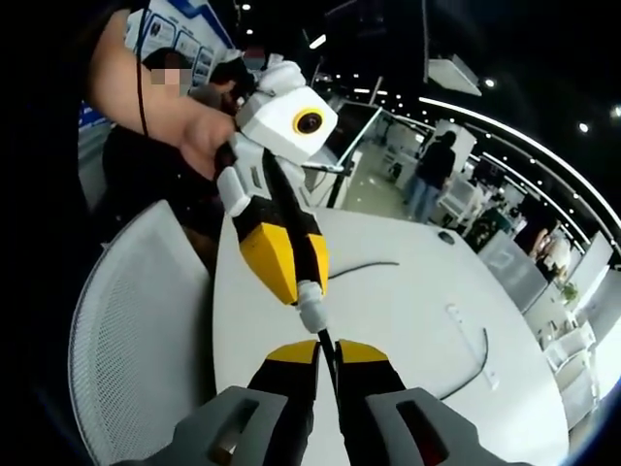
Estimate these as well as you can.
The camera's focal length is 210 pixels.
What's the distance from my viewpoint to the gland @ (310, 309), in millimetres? roughly 112 mm
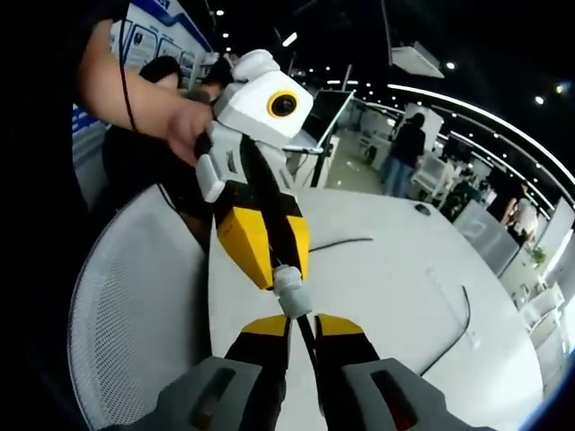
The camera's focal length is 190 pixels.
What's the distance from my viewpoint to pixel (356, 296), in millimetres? roughly 357 mm
